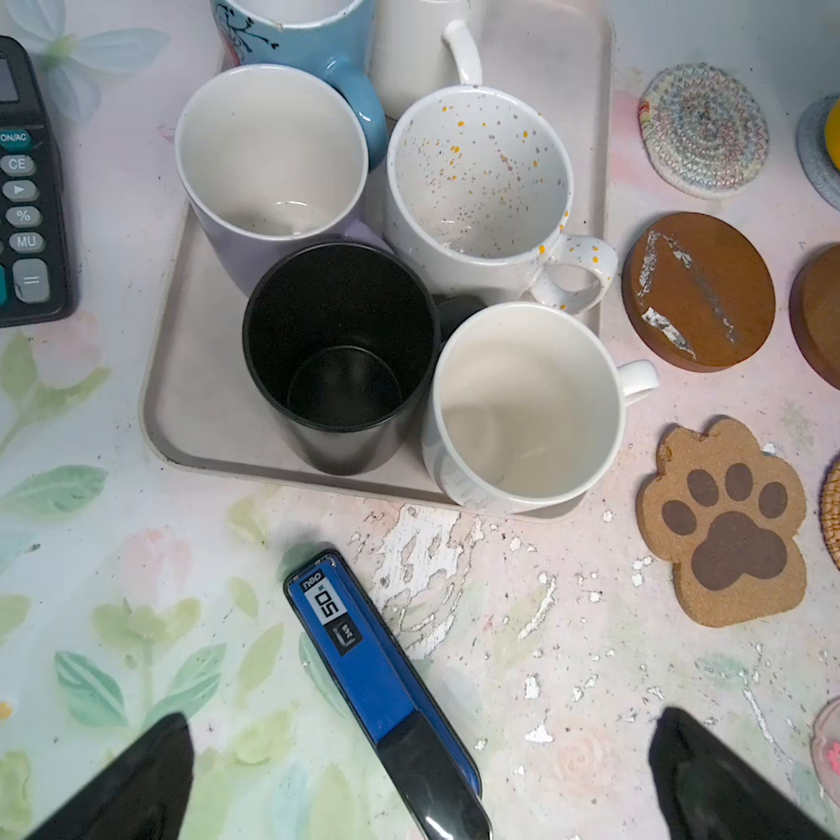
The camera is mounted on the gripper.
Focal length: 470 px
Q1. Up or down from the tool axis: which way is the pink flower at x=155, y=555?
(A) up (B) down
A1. (B) down

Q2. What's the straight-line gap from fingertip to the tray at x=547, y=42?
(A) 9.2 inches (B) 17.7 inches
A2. (B) 17.7 inches

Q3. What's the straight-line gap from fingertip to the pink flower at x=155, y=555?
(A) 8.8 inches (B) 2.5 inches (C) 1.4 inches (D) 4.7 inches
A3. (A) 8.8 inches

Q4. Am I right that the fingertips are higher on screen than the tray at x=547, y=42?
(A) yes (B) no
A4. (B) no

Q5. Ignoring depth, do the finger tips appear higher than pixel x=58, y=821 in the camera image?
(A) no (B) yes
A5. (B) yes

